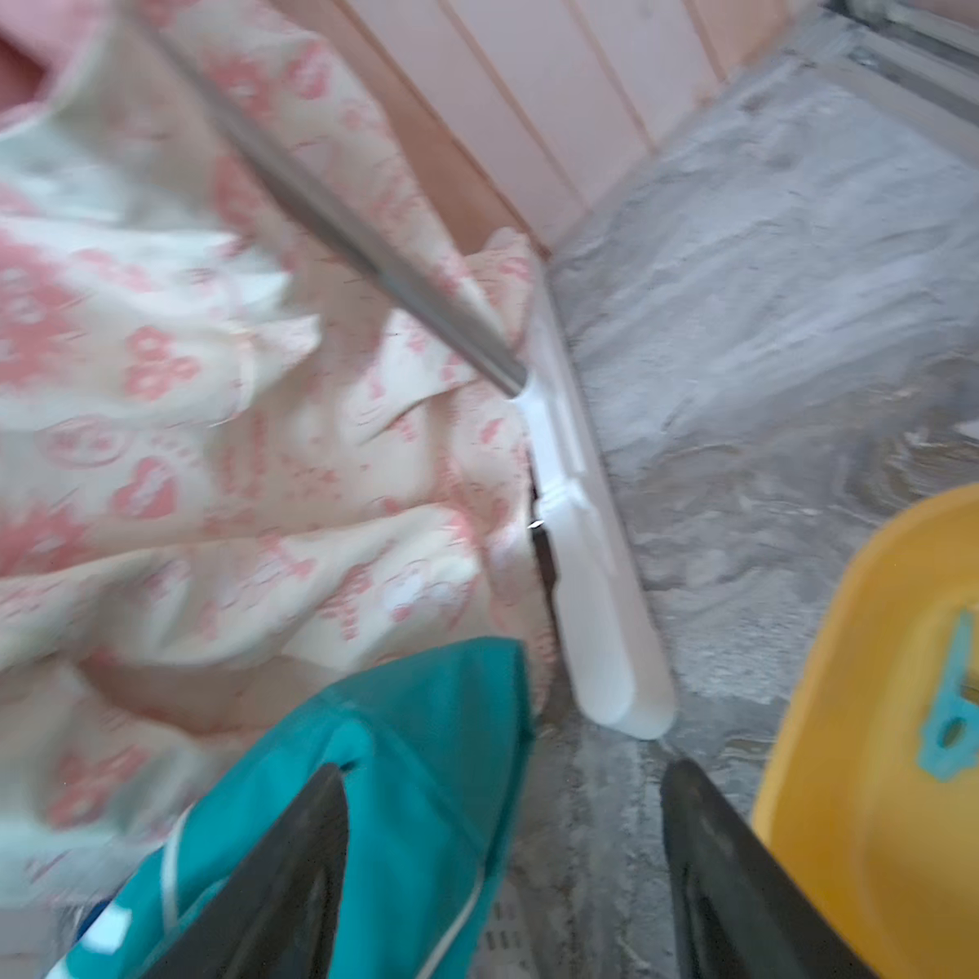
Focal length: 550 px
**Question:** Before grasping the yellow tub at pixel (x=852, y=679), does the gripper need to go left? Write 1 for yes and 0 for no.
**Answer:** 0

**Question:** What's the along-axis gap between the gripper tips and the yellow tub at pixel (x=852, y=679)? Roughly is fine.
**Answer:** Around 81 mm forward.

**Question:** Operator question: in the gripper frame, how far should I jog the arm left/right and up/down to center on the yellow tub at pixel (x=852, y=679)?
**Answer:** Move the gripper 119 mm right and 55 mm down.

